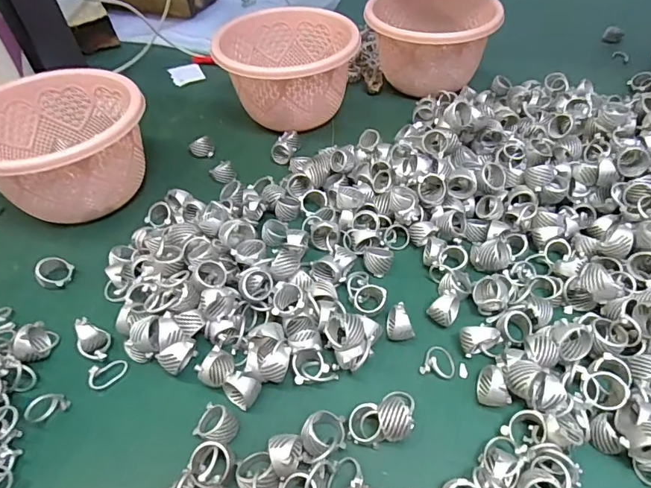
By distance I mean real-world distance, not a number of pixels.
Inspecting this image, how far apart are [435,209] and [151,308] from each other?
234 mm

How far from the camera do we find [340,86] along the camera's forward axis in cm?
48.8

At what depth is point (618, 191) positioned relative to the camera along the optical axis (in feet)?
1.177

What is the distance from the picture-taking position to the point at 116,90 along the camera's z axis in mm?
452

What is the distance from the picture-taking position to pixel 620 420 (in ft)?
0.861

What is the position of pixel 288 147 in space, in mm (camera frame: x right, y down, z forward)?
(-36, -97, 468)

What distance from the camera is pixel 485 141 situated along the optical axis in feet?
1.403

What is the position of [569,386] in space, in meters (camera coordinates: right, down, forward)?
(0.153, 0.089, 0.276)

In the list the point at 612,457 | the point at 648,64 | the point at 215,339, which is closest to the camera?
the point at 612,457

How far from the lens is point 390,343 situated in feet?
1.055

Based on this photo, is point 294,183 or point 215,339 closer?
point 215,339

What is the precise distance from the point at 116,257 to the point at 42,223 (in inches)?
4.63

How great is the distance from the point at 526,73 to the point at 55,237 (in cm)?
57.8

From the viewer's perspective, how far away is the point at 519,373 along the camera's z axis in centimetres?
27.2

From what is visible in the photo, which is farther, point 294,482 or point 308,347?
point 308,347

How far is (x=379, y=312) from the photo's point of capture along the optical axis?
0.340 m

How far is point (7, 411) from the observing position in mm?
297

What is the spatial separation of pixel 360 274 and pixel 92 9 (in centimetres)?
59.6

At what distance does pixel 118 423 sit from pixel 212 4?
2.275 feet

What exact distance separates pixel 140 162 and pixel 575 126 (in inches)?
15.75

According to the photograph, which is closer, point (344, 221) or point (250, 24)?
point (344, 221)

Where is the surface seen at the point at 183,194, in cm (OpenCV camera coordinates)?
(-12.7, -4.5, 42.6)

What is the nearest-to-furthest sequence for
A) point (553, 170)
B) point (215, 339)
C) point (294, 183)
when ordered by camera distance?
point (215, 339)
point (553, 170)
point (294, 183)
